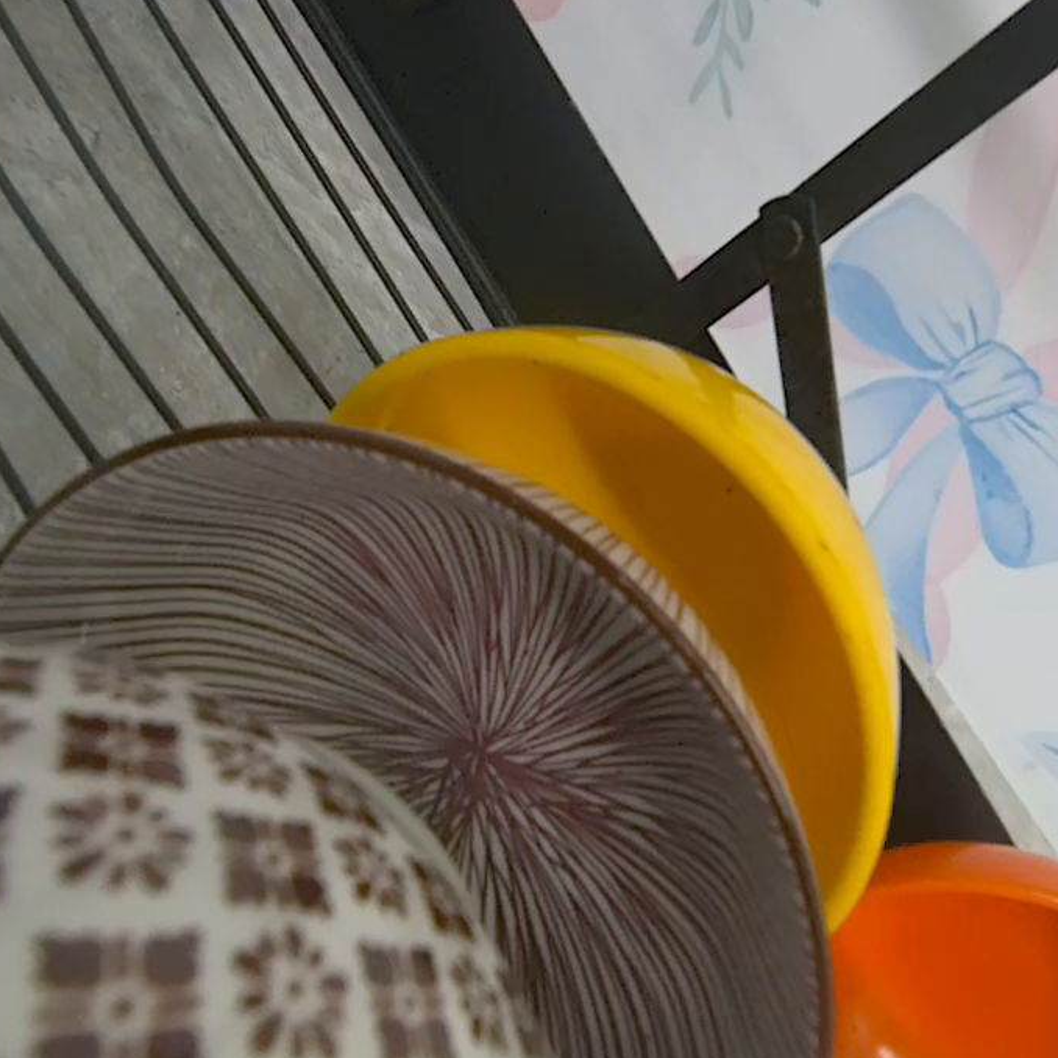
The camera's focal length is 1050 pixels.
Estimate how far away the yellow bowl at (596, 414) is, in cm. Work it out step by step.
Actual size ≈ 8.4 cm
Edges: (473, 332), (895, 760)
Size in the image = √((895 - 473)² + (760 - 332)²) = 601 px
Depth = focal length × actual size / size in the image = 1050 × 8.4 / 601 = 14.7 cm
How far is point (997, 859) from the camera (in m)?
0.211
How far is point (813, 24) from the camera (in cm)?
34.8
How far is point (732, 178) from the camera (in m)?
0.381
